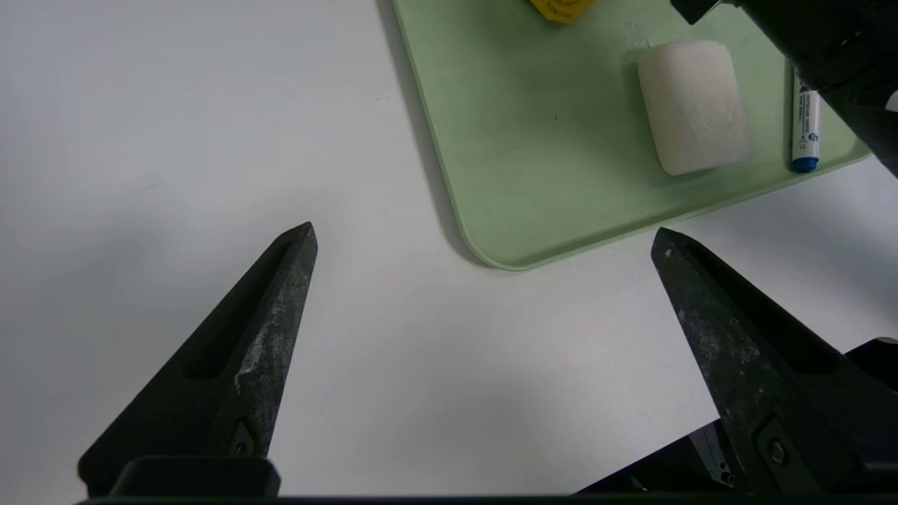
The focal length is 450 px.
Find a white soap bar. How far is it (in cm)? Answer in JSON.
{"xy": [687, 74], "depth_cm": 29.0}
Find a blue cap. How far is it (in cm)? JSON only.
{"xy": [802, 163], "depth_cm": 33.8}
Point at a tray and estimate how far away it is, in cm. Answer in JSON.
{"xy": [559, 184], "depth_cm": 28.6}
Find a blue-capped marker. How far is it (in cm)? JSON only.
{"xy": [805, 104], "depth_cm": 34.2}
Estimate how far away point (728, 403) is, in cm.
9.3
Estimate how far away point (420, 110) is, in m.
0.265
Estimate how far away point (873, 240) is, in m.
0.372
